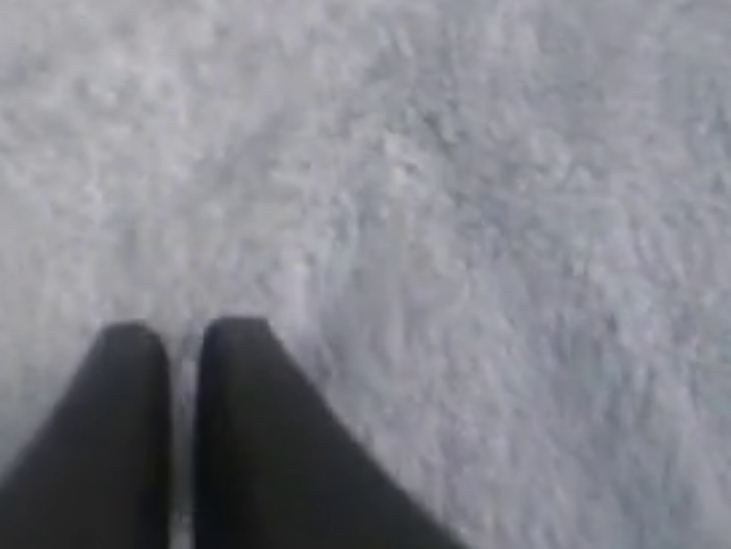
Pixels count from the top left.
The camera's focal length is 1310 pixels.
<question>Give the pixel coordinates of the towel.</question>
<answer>[531, 84]</answer>
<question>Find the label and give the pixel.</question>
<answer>I can't answer that: there isn't a label in the photo.</answer>
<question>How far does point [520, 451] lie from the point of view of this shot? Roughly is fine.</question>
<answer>Estimated at 14 cm.</answer>
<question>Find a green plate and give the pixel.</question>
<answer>I can't spot any green plate.</answer>
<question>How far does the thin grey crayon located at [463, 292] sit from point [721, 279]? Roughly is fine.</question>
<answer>There isn't a thin grey crayon in this view.</answer>
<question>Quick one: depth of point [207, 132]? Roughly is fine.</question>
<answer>13 cm or so.</answer>
